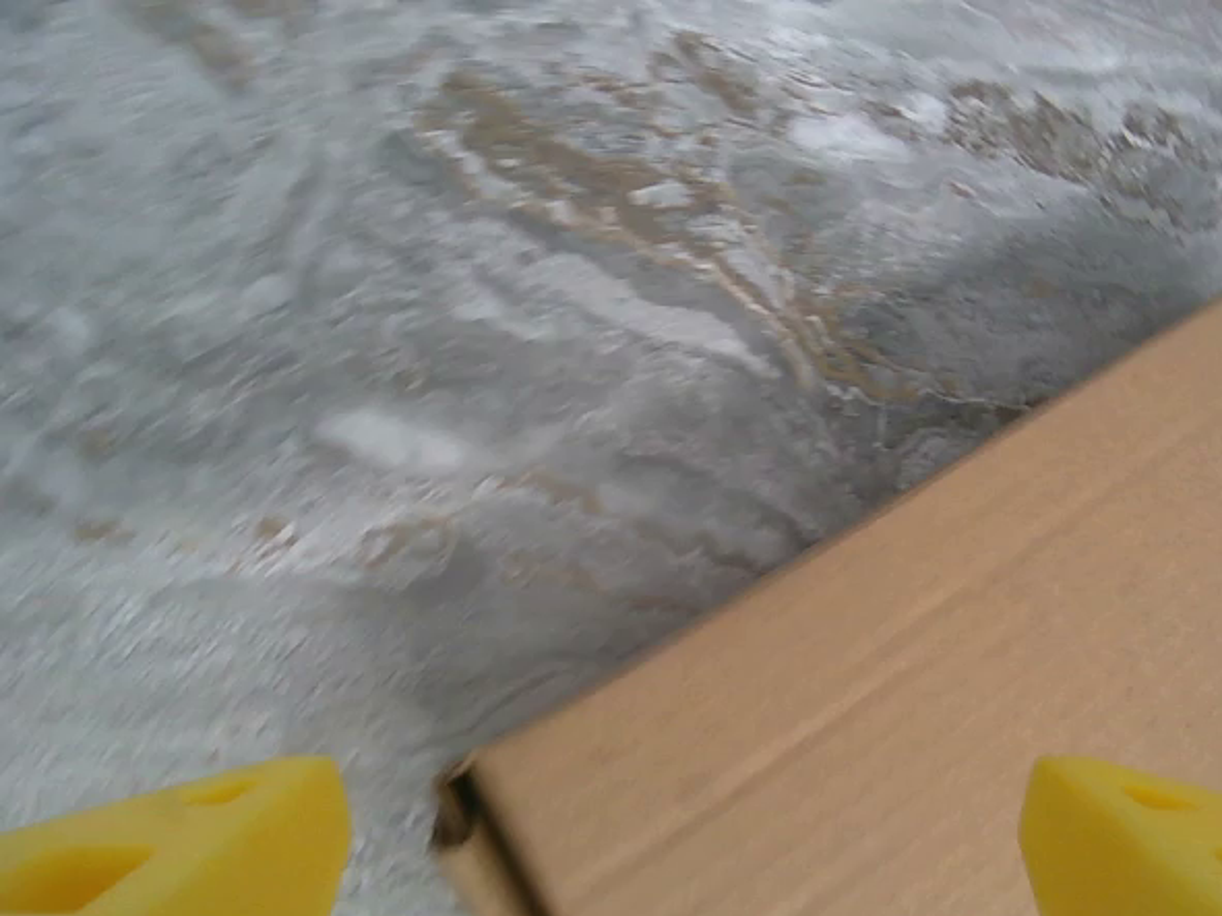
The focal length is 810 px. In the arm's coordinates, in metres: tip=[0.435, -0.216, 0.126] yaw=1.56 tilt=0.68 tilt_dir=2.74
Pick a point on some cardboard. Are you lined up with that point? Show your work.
Cardboard: pixel (778, 807)
Going straight down, the gripper lands at: (594, 746)
Gap right in the picture: about 0.035 m
Gap up in the picture: about -0.013 m
Picture right, in the arm's axes = (cos(yaw), sin(yaw)) = (cos(1.56), sin(1.56)) = (0.011, 1.000)
Picture up, in the arm's axes = (-sin(yaw), cos(yaw)) = (-1.000, 0.011)
Move = gap right * picture right + gap up * picture up = 0.035 * (0.011, 1.000) + (-0.013) * (-1.000, 0.011) = (0.013, 0.035) m
Target = tip + move = (0.435, -0.216) + (0.013, 0.035) = (0.448, -0.181) m
Distance to move = sqrt(0.013^2 + 0.035^2) = 0.037 m
Lined up (within 0.02 m)? 0.037 >= 0.02, so no
